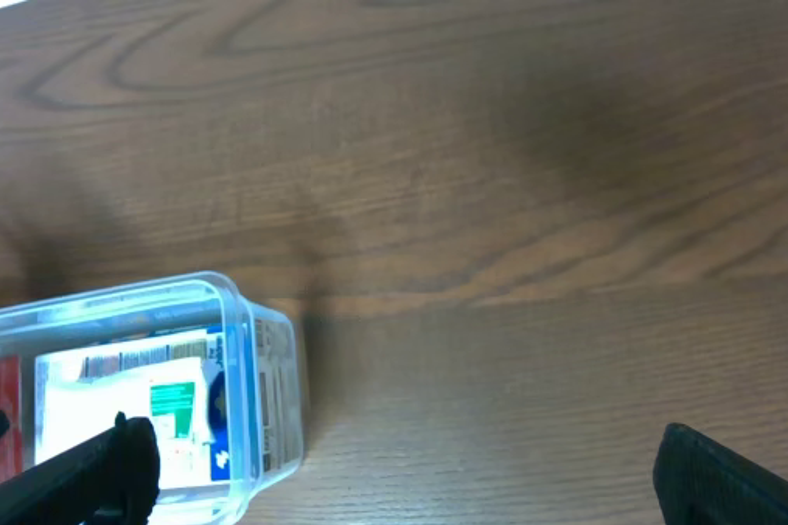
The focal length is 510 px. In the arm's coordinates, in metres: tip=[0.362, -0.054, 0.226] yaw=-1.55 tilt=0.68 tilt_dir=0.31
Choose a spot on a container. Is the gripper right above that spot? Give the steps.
Container: at (135, 347)
Going straight down, the gripper lands at: (491, 410)
Gap right in the image ~ -0.221 m
Gap up in the image ~ 0.039 m
Image right, in the arm's axes = (cos(yaw), sin(yaw)) = (cos(-1.55), sin(-1.55)) = (0.021, -1.000)
Image up, in the arm's axes = (-sin(yaw), cos(yaw)) = (1.000, 0.021)
Move = gap right * image right + gap up * image up = -0.221 * (0.021, -1.000) + 0.039 * (1.000, 0.021) = (0.034, 0.222) m
New position = tip + move = (0.362, -0.054) + (0.034, 0.222) = (0.396, 0.168) m
Length of the move = sqrt(0.034**2 + 0.222**2) = 0.225 m
Lined up (within 0.02 m)? 0.225 >= 0.02, so no
